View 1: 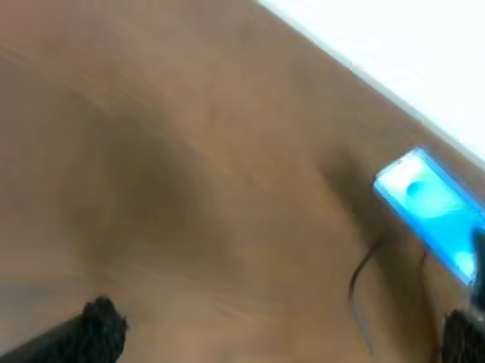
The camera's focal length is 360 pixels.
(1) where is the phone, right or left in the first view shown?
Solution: right
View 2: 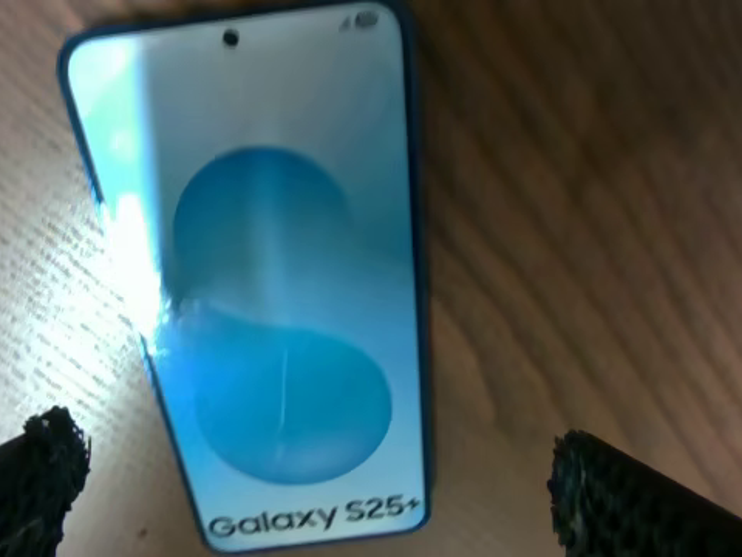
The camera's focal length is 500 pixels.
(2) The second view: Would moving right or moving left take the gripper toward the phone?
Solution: left
